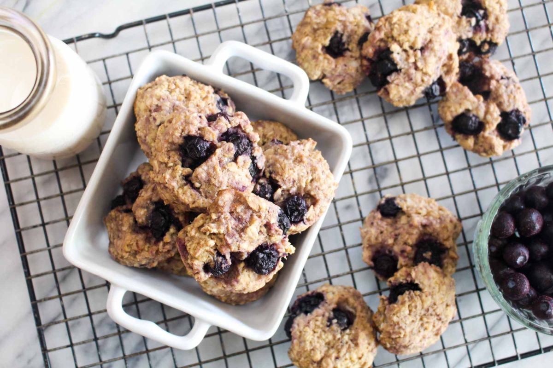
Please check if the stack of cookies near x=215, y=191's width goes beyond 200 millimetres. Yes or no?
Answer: No
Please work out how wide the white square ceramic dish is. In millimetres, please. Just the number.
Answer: 120
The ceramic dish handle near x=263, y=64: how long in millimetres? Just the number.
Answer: 52
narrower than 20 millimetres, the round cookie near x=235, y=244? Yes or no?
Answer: No
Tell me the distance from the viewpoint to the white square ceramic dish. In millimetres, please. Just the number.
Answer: 435
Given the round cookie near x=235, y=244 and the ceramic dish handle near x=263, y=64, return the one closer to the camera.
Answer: round cookie
